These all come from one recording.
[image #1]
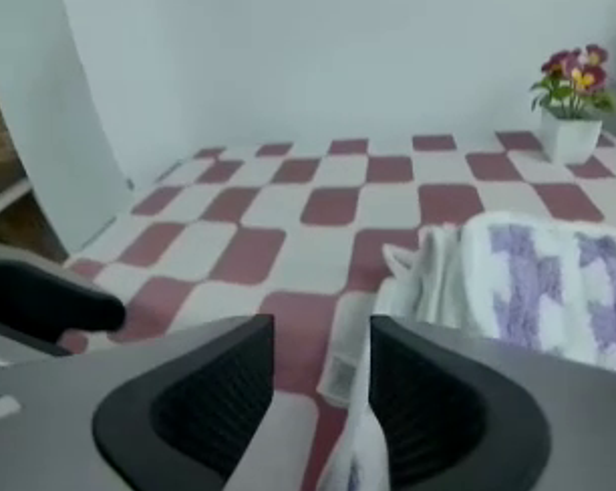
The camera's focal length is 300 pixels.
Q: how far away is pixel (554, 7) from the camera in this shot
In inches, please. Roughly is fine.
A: Around 12 inches.
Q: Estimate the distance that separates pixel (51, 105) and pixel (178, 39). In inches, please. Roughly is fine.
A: Close to 12 inches.
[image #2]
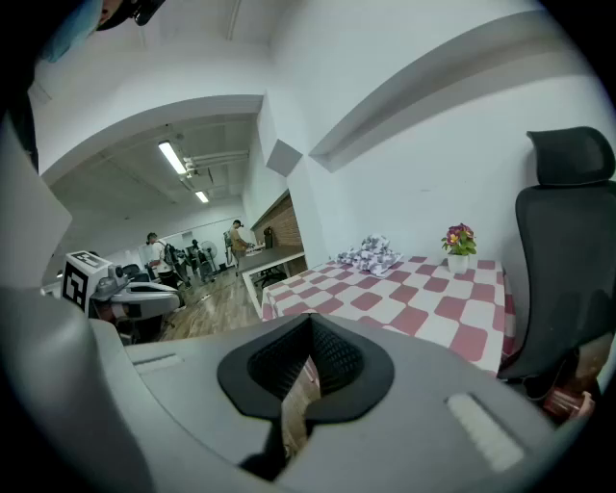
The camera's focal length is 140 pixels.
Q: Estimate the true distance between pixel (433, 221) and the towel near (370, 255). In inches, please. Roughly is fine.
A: They're about 12 inches apart.
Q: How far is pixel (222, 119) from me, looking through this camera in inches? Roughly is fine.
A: About 67 inches.
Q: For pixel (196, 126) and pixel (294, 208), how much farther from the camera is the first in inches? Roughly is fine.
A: Just about 10 inches.
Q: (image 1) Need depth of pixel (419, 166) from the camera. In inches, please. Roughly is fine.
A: Its depth is about 16 inches.
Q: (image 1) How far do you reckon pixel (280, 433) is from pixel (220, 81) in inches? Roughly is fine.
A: Roughly 23 inches in a straight line.
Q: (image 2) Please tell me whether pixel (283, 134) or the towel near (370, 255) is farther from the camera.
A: I think pixel (283, 134).
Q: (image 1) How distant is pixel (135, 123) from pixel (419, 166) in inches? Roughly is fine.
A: That's roughly 20 inches.
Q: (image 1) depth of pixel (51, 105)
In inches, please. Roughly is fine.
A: That's 18 inches.
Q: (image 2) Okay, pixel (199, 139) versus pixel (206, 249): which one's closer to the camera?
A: Going with pixel (199, 139).
